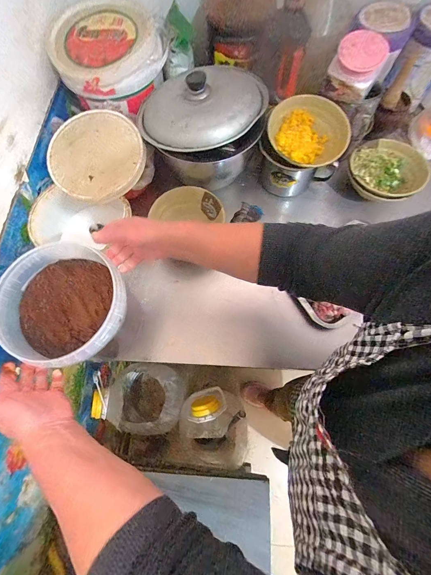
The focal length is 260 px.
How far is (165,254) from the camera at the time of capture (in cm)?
39.7

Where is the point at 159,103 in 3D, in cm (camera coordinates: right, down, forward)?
(-12.2, -39.1, 55.6)

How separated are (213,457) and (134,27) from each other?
1.412 metres

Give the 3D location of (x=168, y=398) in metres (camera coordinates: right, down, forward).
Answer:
(-0.175, 0.406, 0.928)

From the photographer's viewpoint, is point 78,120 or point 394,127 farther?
point 394,127

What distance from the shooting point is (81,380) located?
2.501ft

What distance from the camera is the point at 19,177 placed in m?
0.520

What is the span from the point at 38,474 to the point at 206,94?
2.223 ft

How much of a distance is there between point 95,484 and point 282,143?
0.673 meters

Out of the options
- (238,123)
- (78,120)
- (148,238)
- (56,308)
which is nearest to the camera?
(148,238)

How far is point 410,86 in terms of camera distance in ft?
2.307

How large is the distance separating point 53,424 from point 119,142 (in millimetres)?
548

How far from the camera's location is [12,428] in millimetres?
293

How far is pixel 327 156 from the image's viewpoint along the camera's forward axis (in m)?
0.598

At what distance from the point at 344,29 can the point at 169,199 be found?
23.27 inches

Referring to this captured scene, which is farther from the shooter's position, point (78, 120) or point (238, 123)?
point (78, 120)

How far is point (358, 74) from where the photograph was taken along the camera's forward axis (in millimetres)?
577

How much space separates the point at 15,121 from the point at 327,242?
2.087 ft

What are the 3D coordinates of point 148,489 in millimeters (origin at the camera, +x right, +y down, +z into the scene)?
(-73, 220, 274)

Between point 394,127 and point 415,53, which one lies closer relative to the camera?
point 415,53

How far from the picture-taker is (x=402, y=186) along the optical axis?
0.655 meters

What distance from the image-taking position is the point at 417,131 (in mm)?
790

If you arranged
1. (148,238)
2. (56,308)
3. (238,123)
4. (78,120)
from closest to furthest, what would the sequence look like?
(148,238)
(56,308)
(238,123)
(78,120)
